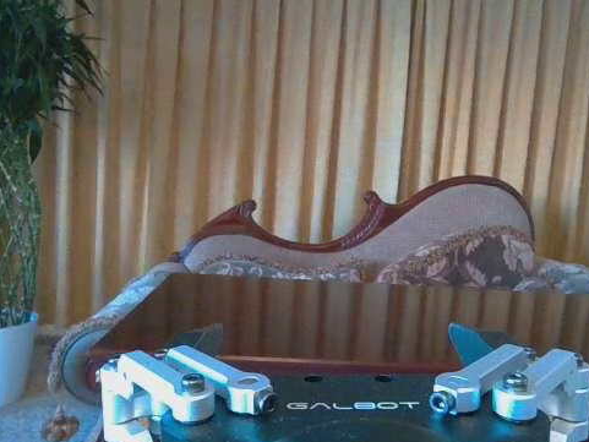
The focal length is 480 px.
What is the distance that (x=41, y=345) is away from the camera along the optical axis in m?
2.624

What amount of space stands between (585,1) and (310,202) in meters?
2.002

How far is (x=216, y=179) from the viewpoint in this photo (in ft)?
8.940

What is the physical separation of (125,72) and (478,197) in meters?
1.952

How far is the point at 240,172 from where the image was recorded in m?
2.724

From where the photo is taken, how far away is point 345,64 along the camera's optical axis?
8.826 ft

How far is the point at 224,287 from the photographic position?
95.7cm

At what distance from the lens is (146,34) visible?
103.50 inches

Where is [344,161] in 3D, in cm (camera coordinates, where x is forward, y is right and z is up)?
(274.0, 28.7, 34.1)

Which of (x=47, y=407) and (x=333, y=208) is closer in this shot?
(x=47, y=407)

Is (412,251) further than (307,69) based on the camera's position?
No

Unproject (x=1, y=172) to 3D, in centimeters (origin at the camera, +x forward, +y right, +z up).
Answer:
(199.8, -119.1, 20.0)

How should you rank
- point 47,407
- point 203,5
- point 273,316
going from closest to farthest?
1. point 273,316
2. point 47,407
3. point 203,5

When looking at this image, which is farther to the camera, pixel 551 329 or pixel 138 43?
pixel 138 43

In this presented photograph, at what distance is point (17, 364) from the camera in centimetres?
205.5

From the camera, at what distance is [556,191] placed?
112.12 inches

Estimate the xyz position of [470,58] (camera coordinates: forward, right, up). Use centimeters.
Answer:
(274.8, 102.2, 94.4)

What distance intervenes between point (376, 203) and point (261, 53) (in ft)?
3.594

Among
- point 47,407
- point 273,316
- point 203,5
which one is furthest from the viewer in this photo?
point 203,5

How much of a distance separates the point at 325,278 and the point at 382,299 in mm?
1078

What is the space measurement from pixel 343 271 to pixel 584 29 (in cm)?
213.4

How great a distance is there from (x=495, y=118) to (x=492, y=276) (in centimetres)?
122.2

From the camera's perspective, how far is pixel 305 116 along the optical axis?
2707mm
